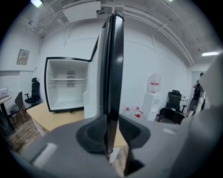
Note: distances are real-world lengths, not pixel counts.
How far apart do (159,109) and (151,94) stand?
38.03 inches

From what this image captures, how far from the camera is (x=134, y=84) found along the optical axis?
3.896ft

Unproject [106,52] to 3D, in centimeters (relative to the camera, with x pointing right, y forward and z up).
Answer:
(-1.2, 9.6, 7.8)

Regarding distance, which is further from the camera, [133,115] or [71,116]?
[133,115]

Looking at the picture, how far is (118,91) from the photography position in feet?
0.337

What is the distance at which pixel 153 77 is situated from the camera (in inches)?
41.95

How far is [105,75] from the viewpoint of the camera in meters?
0.102

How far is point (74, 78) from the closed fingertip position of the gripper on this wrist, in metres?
0.642

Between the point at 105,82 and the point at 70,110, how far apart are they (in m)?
0.503

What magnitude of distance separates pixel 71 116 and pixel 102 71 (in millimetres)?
480

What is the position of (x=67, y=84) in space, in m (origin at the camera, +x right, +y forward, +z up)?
(-0.520, 0.499, 0.059)

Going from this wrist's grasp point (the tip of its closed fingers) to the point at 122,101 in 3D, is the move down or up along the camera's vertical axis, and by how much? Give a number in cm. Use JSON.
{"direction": "down", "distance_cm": 23.9}

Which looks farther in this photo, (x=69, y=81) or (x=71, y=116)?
(x=69, y=81)

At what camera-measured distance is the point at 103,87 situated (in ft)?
0.341

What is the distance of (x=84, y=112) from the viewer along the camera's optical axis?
16.98 inches

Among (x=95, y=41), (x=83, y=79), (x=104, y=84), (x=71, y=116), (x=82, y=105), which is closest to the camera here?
(x=104, y=84)

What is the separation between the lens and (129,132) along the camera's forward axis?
0.072m

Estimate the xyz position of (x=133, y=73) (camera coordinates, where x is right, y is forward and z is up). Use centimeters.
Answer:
(48.0, 115.3, 36.3)

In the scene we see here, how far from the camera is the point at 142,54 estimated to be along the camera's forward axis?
1105mm

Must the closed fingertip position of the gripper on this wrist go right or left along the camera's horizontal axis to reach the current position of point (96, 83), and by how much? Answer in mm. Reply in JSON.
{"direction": "left", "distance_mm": 41}

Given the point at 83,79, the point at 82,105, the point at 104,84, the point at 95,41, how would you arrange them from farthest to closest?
the point at 95,41, the point at 83,79, the point at 82,105, the point at 104,84

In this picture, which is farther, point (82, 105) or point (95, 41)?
point (95, 41)

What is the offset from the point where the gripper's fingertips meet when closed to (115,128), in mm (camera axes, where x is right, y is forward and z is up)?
(-1, 3, -44)

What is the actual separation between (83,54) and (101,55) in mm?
1335

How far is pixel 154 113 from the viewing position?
105.9cm

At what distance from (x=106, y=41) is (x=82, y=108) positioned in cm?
55.1

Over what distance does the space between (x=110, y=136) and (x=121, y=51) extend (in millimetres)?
208
